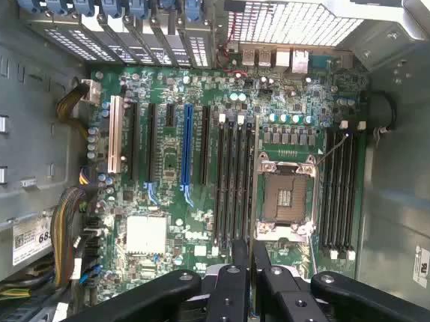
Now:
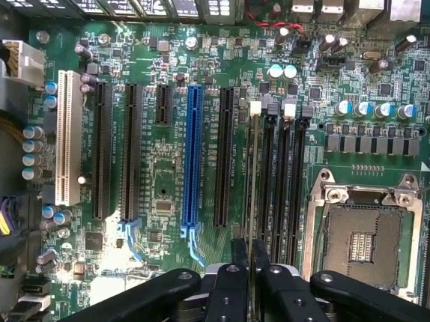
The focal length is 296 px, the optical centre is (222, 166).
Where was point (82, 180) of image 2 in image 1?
[123, 158]
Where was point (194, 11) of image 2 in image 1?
[187, 61]
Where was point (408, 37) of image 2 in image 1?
[306, 79]
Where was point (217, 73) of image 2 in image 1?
[201, 97]
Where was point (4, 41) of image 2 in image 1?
[82, 80]
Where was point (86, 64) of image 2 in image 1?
[125, 91]
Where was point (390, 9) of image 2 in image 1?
[292, 66]
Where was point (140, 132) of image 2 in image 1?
[156, 131]
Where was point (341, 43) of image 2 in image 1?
[270, 82]
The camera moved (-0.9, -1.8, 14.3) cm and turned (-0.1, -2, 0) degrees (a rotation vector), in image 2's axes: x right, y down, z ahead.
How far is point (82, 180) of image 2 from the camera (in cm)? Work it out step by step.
In image 1: (123, 158)
Lens distortion: small
Corrected for the turn = (123, 158) rotated by (0.1, 2, 0) degrees = (134, 158)
Parallax in x = 134 - 82 = 52 px
Pixels from centre = 134 - 222 = -88 px
Depth = (focal length * move right - pixels from centre * move ahead) / parallax = (296 * (-0.9) - (-88) * 14.3) / 52 = (-266.4 - (-1258.4)) / 52 = 992 / 52 = 19.1 cm
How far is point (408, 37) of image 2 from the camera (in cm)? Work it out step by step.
In image 1: (306, 79)
Lens distortion: small
Corrected for the turn = (306, 79) rotated by (0.1, 2, 0) degrees = (317, 78)
Parallax in x = 317 - 408 = -91 px
Pixels from centre = 317 - 222 = 95 px
Depth = (focal length * move right - pixels from centre * move ahead) / parallax = (296 * (-0.9) - 95 * 14.3) / (-91) = (-266.4 - 1358.5) / (-91) = -1624.9 / (-91) = 17.9 cm
